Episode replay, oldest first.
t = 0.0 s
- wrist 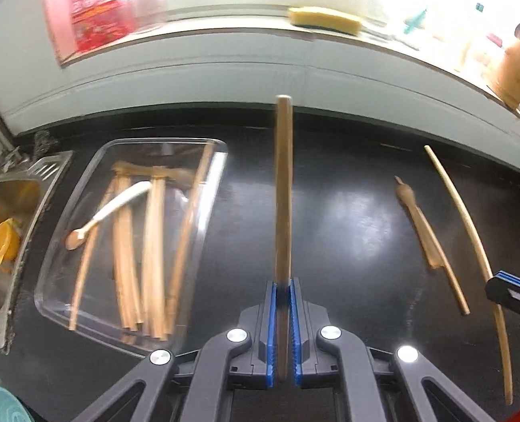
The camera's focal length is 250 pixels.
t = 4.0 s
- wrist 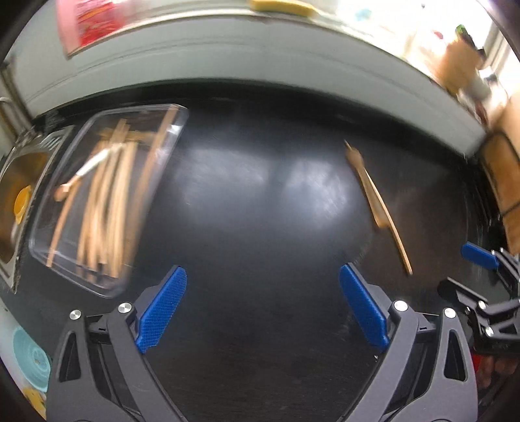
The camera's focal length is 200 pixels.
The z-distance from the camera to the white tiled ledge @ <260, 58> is 269mm.
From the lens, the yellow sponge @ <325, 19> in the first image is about 259mm away.
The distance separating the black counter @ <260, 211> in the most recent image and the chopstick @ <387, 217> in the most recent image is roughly 190mm.
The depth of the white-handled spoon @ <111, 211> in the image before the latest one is 281mm.
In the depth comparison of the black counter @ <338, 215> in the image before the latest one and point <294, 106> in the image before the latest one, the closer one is the black counter @ <338, 215> in the image before the latest one.
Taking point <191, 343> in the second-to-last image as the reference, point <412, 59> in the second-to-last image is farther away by 44mm.
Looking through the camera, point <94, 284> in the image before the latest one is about 248mm away.
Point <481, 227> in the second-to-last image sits 303mm from the camera.
